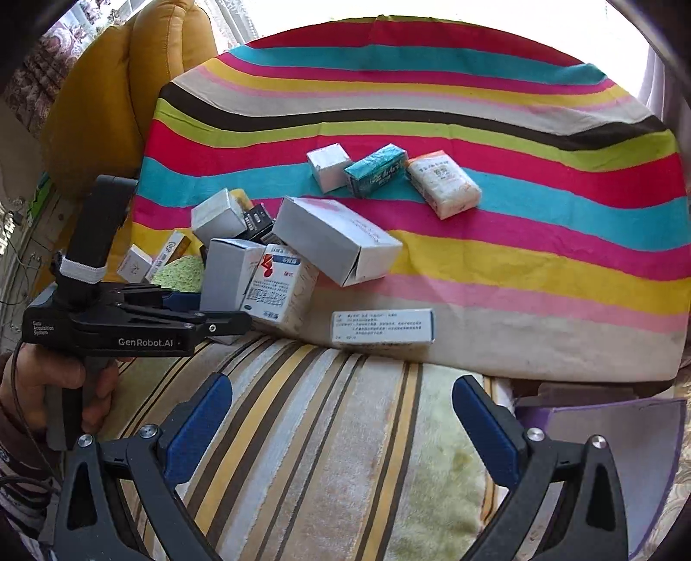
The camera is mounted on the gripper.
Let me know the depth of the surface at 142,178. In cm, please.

Somewhere near 30.2 cm.

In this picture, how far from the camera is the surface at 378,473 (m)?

0.118 m.

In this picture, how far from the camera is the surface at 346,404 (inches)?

About 6.0 in from the camera.

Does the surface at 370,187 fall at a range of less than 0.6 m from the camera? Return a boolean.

True

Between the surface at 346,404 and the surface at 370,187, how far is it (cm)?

About 21.1 cm, straight-line.

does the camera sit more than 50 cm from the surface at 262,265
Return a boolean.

False

